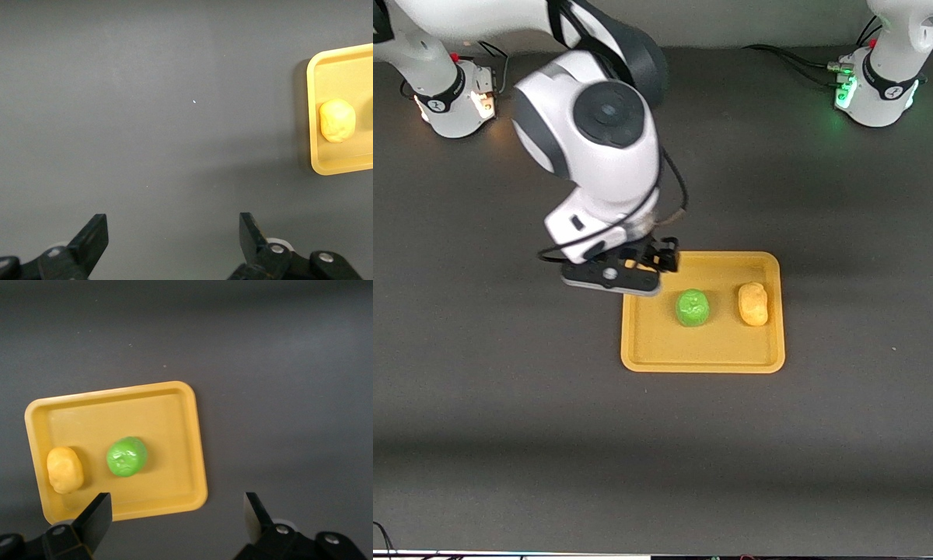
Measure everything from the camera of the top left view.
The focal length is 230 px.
Find the distance between the potato located at x=337, y=119 and the camera.

~0.447 m

Before I go further, how long is the potato located at x=337, y=119?

~0.090 m

